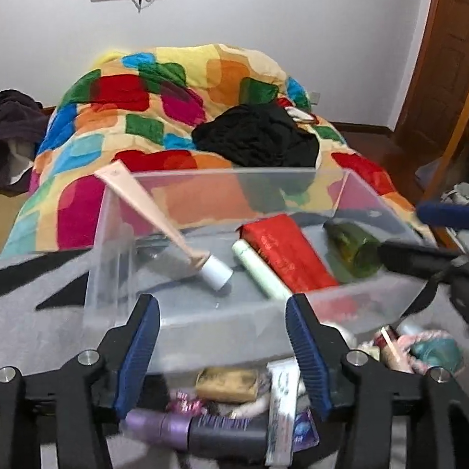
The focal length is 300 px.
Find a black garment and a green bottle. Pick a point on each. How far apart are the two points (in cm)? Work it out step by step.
Black garment: pixel (257, 132), depth ≈ 69.5 cm
Green bottle: pixel (353, 247), depth ≈ 25.3 cm
Gap across the image ≈ 25.1 cm
Depth gap = 69.5 - 25.3 = 44.2 cm
Distance = √(gap across the image² + depth gap²) = √(25.1² + 44.2²) = 50.8 cm
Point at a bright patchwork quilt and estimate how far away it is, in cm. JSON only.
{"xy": [175, 108], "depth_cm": 74.2}
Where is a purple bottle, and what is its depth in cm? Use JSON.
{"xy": [166, 425], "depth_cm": 14.0}
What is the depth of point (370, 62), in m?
1.757
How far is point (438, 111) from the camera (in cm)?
162.1
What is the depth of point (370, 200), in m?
0.276
